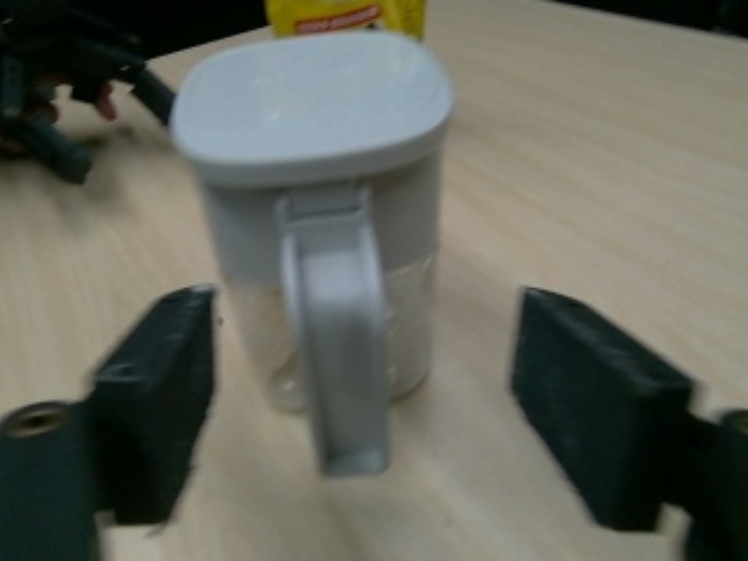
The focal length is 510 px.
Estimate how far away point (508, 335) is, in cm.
21.3
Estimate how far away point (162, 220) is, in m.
0.306
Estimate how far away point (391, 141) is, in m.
0.121
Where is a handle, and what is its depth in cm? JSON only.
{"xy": [330, 262], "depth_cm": 13.2}
